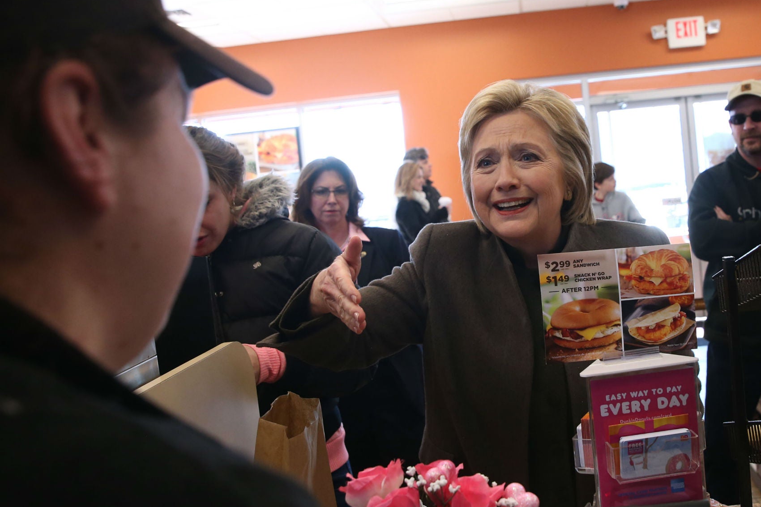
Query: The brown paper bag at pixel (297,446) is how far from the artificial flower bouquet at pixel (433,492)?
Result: Roughly 26.9 centimeters.
